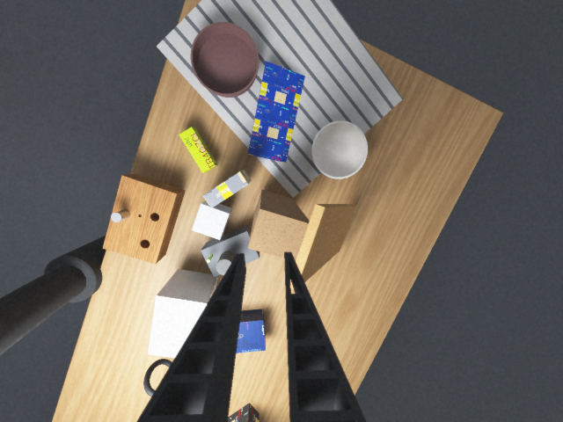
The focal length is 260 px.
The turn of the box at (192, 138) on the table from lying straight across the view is 61 degrees.
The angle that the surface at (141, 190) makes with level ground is 0 degrees.
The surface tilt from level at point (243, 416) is 90 degrees.
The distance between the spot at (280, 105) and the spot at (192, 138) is 157mm.
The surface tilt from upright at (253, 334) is 90 degrees.
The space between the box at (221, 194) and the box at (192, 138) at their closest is 31mm.
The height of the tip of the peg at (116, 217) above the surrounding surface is 27mm.
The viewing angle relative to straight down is 11 degrees.
